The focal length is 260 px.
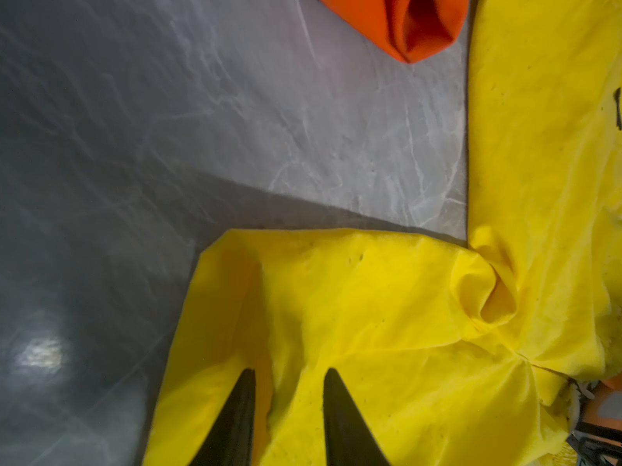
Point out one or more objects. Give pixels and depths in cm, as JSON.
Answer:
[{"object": "yellow shorts", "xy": [377, 302], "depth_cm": 13.9}]

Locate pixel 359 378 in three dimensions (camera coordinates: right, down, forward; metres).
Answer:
(0.025, 0.073, 0.141)

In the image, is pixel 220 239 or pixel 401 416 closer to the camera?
pixel 220 239

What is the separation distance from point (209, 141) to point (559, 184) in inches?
8.71

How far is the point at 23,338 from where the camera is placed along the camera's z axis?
0.07 m

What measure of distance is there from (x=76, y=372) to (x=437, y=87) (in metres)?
0.20

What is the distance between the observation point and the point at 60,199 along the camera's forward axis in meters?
0.07

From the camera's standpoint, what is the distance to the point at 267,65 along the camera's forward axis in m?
0.10

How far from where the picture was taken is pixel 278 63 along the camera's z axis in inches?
3.83

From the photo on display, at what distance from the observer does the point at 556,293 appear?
248mm

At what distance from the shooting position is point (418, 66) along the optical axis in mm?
138

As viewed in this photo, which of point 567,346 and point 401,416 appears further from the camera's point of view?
point 567,346

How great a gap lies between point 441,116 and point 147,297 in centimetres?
16.7

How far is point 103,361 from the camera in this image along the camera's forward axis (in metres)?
0.08

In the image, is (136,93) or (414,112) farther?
(414,112)

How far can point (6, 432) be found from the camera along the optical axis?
68mm

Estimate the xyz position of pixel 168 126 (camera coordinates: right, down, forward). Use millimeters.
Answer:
(-46, -32, 81)

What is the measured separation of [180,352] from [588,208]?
30.6 centimetres
